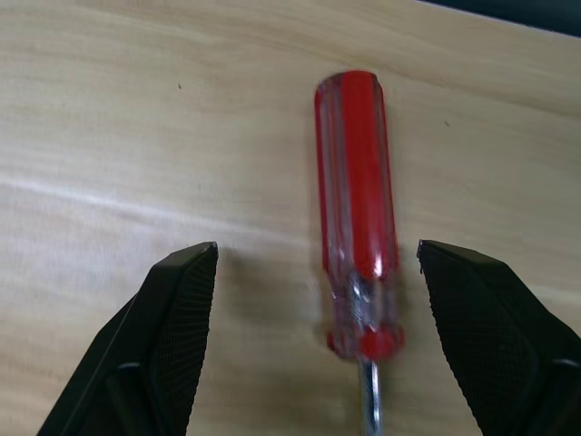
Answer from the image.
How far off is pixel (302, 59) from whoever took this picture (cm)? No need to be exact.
13 centimeters
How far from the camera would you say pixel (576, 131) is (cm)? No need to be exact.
13 centimeters
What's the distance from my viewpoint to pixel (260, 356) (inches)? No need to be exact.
4 inches
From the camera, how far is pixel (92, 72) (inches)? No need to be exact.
5 inches
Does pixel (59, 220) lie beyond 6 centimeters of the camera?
yes
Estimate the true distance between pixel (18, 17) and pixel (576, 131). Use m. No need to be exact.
0.21 meters
